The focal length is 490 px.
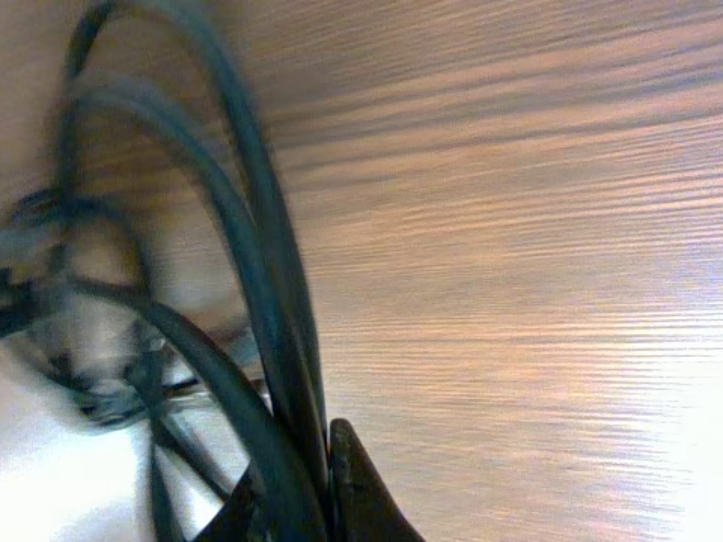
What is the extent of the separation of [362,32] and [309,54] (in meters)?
0.024

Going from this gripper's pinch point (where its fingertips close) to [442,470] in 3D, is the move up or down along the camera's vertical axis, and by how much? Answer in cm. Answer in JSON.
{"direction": "down", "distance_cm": 5.2}

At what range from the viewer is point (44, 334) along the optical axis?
26.7 centimetres

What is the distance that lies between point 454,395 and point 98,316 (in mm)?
196

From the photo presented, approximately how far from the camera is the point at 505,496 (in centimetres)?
20.6

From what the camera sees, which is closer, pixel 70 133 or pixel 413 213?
pixel 413 213

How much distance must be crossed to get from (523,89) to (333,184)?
81 mm

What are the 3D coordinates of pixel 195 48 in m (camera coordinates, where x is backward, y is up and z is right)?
(-0.223, 0.105, -0.079)

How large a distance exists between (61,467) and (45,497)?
35 millimetres

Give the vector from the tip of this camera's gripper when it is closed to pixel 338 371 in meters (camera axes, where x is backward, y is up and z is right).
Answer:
(-0.130, -0.011, -0.003)

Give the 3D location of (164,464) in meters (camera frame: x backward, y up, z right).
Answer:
(-0.271, -0.111, -0.113)

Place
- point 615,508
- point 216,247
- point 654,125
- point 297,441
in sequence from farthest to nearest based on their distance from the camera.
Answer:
point 216,247
point 615,508
point 654,125
point 297,441

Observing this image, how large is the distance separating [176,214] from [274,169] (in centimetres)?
6.1

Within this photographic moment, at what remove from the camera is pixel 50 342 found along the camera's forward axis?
0.267 meters

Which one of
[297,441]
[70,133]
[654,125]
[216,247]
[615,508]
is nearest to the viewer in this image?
[297,441]

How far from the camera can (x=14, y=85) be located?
273 millimetres

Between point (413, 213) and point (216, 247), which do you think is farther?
point (216, 247)

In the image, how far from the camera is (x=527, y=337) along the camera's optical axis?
0.632 ft

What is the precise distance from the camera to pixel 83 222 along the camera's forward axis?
0.860 feet

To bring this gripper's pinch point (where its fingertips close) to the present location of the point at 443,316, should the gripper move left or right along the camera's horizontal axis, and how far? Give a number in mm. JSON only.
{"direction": "right", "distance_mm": 41}

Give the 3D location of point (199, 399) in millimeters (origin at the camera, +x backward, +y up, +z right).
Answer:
(-253, -68, -86)

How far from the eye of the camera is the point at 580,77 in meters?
0.172

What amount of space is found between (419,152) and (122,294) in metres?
0.173

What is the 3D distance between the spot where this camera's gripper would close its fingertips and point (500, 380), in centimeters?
12.3

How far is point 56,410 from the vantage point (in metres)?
0.307

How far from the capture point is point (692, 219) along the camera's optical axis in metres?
0.168
